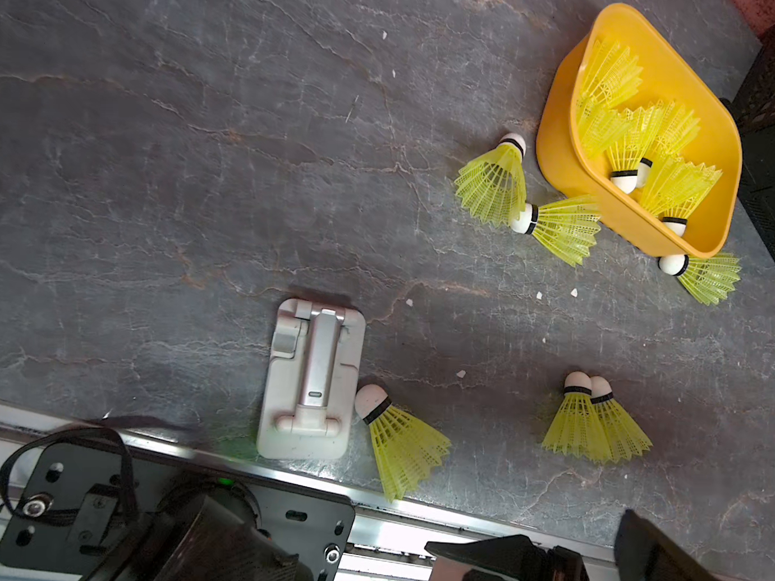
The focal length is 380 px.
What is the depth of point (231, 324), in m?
0.27
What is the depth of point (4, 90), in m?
0.22
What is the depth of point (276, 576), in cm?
17.2
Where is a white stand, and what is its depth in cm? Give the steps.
Position in the image: (311, 377)
Edges: (299, 459), (324, 304)
Apparent span = sqrt((324 - 299)^2 + (459 - 304)^2) = 157 px
Actual span ≈ 10.9 cm
Distance = focal length * actual span / apparent span = 380 * 10.9 / 157 = 26.4 cm
